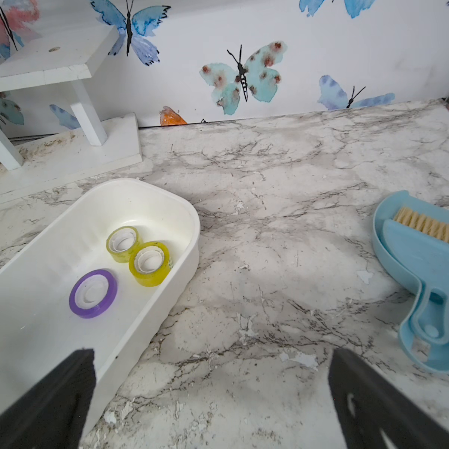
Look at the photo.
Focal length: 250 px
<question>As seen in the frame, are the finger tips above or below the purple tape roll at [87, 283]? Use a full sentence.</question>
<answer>The finger tips appear below the purple tape roll at [87, 283] in the frame.</answer>
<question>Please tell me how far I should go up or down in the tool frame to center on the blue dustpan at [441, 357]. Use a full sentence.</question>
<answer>In the tool frame, the vertical correction needed to align with the blue dustpan at [441, 357] is 77 millimetres down.</answer>
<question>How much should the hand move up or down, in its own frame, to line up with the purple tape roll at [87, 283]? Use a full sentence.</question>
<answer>For the arm to point straight at the purple tape roll at [87, 283], its up/down shift in the gripper's frame is 101 millimetres down.</answer>
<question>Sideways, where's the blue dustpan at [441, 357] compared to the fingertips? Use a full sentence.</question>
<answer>The lateral shift required before the jaws line up with the blue dustpan at [441, 357] is 172 millimetres right.</answer>
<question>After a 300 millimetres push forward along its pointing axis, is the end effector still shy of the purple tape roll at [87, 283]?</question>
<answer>Nope</answer>
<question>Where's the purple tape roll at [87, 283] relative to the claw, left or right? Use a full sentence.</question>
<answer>Aligning the TCP with the purple tape roll at [87, 283] requires a shift to the left.</answer>
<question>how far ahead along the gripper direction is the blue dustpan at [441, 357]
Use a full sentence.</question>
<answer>The approach-axis offset between the TCP and the blue dustpan at [441, 357] is 62 millimetres.</answer>
